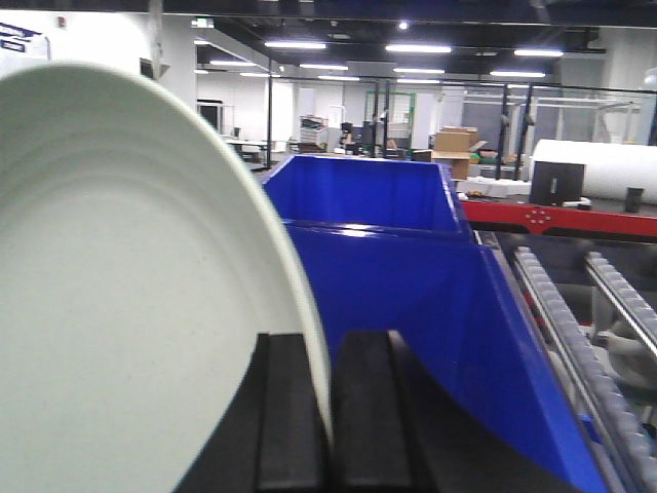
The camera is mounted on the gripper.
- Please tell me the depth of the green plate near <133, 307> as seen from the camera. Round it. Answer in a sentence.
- The depth of the green plate near <133, 307> is 17 centimeters.
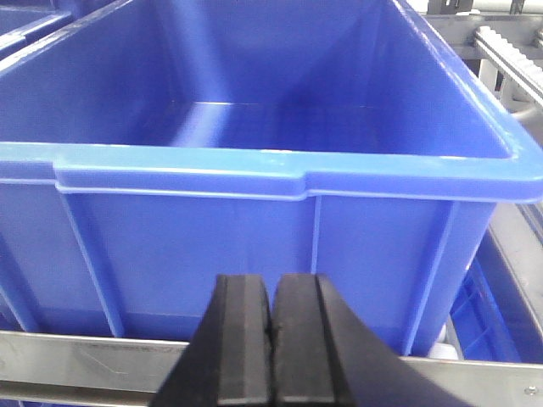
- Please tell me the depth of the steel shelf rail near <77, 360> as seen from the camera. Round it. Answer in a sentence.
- The depth of the steel shelf rail near <77, 360> is 32 centimeters.
